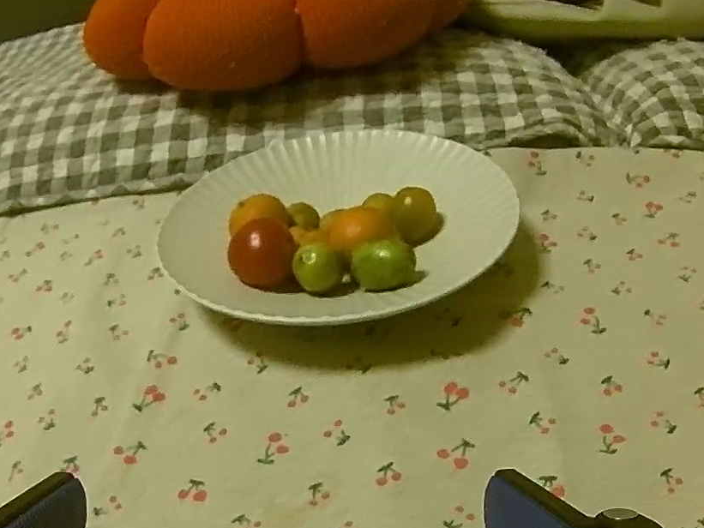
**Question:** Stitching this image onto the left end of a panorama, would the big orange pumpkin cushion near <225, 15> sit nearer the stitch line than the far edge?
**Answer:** no

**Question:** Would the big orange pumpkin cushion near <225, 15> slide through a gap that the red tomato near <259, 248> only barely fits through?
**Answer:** no

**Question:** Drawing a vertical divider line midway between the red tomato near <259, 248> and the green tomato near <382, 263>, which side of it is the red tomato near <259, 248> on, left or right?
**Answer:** left

